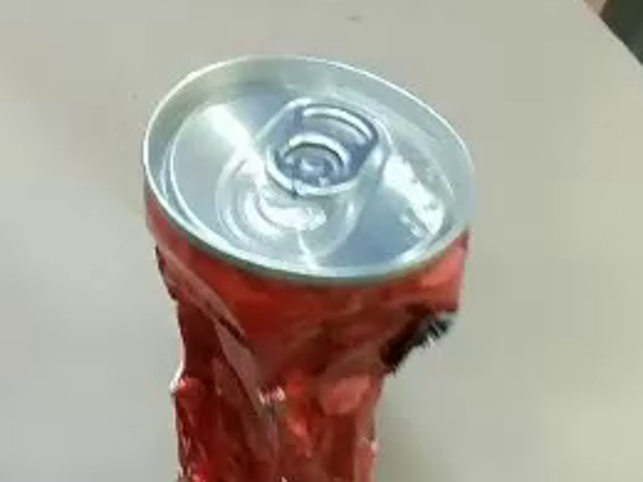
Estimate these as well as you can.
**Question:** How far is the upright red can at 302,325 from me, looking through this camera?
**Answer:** The upright red can at 302,325 lies at roughly 4.9 in from the camera.

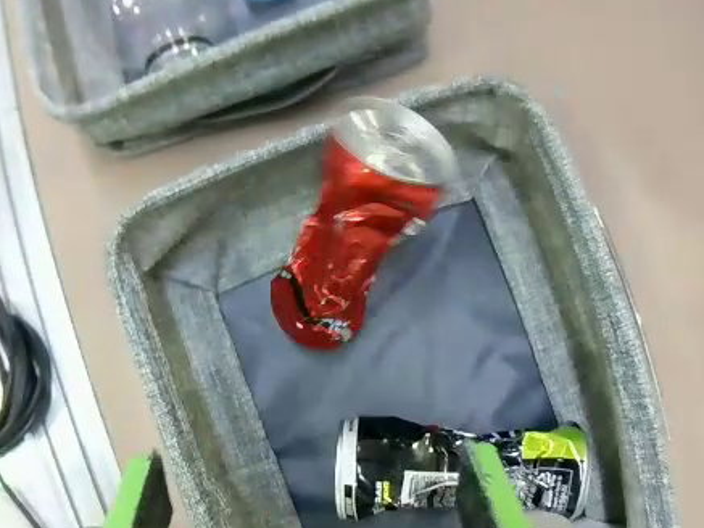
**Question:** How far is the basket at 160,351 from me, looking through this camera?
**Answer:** The basket at 160,351 lies at roughly 10.3 in from the camera.

